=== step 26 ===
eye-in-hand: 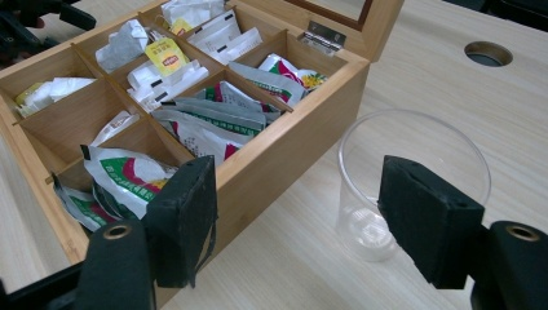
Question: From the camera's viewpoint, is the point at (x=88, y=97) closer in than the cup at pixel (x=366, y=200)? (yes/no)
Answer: No

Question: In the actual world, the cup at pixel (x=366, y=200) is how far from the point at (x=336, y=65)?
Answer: 13.5cm

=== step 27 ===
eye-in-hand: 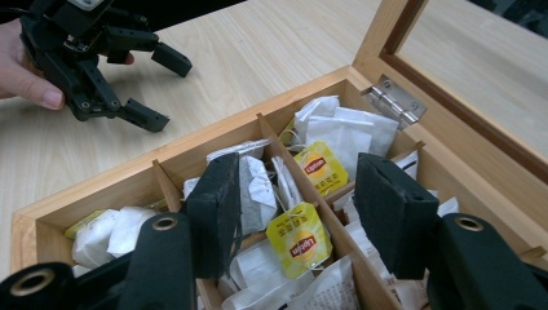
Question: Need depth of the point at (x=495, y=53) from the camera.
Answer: 31.4cm

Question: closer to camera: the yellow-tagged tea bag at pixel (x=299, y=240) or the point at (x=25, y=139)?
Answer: The yellow-tagged tea bag at pixel (x=299, y=240)

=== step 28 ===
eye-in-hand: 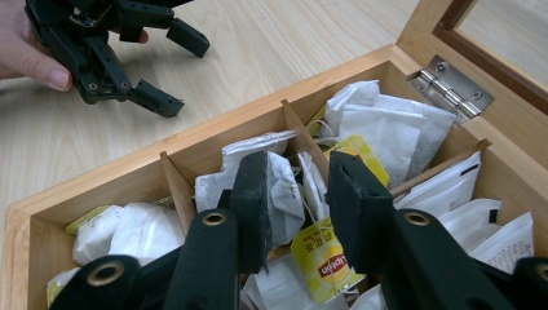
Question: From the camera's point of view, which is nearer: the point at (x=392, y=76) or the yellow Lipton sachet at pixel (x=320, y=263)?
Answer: The yellow Lipton sachet at pixel (x=320, y=263)

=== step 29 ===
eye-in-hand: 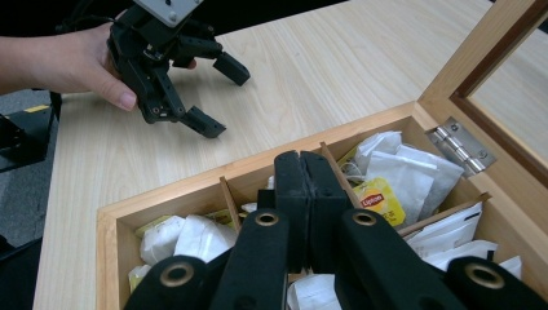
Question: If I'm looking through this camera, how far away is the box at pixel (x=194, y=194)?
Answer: 17.8cm

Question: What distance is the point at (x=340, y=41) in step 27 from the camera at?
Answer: 34.7cm

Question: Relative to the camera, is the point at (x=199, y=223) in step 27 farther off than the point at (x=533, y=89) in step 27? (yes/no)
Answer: No

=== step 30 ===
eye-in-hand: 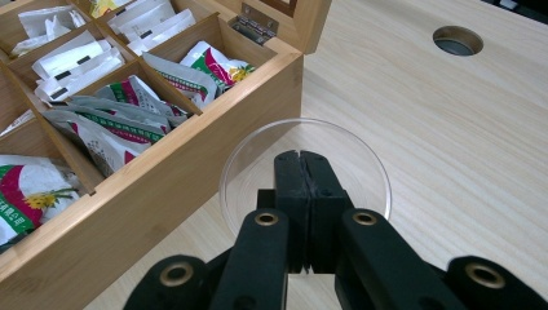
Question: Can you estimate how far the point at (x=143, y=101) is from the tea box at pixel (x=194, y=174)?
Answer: 5.8cm

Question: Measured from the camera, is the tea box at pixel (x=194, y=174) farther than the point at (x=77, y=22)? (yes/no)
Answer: No

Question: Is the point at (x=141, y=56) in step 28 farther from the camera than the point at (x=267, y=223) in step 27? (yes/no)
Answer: Yes

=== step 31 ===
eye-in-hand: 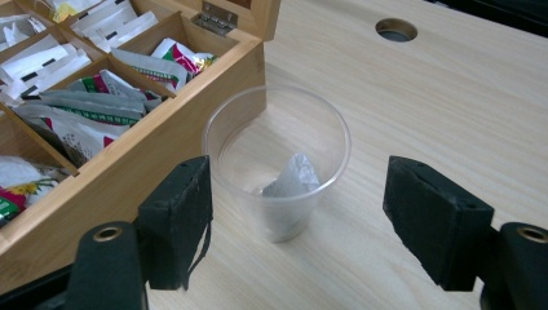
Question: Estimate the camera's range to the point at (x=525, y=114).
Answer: 26.5cm

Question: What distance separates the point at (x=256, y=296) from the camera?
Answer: 18.2cm

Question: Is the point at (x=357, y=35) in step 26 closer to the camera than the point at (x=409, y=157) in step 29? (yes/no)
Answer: No

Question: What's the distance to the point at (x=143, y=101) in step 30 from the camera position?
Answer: 18.1cm

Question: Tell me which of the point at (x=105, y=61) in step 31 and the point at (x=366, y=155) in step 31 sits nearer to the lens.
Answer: The point at (x=105, y=61) in step 31

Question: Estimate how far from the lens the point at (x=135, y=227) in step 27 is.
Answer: 15.9cm

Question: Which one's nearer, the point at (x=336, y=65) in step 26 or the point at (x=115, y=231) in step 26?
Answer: The point at (x=115, y=231) in step 26

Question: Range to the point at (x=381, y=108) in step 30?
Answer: 25.6cm

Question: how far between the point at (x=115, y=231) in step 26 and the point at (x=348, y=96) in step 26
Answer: 19.5cm

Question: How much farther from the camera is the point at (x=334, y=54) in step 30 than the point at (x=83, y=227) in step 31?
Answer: 13.8cm

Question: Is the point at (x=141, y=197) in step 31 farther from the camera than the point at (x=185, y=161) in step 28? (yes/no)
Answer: Yes

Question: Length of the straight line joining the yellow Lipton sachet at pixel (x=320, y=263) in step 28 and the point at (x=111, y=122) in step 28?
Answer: 24.0cm

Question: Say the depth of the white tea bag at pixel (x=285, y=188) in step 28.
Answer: 10.4cm

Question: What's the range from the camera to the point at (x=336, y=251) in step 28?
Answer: 11.5cm

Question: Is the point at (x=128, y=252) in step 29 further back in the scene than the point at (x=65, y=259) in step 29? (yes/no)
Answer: No

